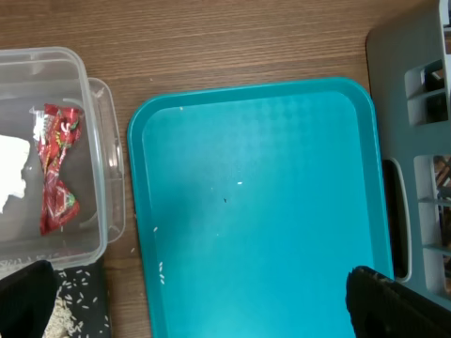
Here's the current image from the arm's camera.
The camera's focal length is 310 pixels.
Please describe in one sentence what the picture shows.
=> The picture shows a turquoise tray with a few small specks on a wooden surface, between a clear plastic container holding a red wrapper and a white item on the left and a grey basket on the right, with dark gripper fingers at the lower edges.
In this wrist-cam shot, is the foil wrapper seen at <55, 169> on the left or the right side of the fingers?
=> Left.
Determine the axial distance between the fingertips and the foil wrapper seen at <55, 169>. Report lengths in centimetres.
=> 20.1 cm.
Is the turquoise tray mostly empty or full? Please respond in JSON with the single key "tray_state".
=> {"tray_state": "mostly empty"}
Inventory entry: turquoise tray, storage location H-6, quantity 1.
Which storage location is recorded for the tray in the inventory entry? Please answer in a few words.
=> Storage location H-6.
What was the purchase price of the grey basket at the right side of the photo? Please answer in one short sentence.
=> The purchase price of the basket cannot be determined from the photo.
